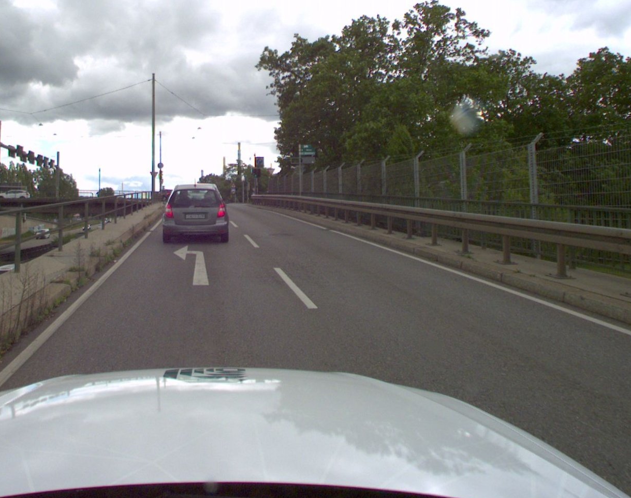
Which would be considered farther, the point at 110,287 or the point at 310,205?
the point at 310,205

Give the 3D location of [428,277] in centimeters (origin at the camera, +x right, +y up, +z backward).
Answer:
(170, -41, -889)

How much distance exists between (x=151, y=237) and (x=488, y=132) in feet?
86.9

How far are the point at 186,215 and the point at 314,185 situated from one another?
15.4m

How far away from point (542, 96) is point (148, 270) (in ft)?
169

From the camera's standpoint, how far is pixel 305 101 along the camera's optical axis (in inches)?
1187

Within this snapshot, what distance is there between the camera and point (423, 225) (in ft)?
47.6

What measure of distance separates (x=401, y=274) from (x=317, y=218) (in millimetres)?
12310

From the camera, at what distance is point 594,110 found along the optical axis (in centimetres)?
6040

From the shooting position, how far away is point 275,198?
32.6 metres

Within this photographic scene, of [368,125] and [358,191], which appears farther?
[368,125]

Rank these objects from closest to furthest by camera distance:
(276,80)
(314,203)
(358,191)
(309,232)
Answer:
(309,232), (358,191), (314,203), (276,80)

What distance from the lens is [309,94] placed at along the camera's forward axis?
98.3 feet

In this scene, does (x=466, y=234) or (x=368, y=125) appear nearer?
(x=466, y=234)

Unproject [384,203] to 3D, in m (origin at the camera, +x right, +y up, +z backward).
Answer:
(2.03, 1.50, -17.12)

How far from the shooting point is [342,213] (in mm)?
21128

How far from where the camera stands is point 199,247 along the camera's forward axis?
1184 cm

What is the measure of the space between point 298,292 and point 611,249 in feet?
12.8

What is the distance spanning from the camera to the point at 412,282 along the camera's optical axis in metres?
8.38

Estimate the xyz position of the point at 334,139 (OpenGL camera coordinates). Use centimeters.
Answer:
(96, 682, -3223)

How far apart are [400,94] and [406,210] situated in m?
16.0

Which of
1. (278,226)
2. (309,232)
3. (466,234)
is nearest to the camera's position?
(466,234)

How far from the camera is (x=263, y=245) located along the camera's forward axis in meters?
12.5
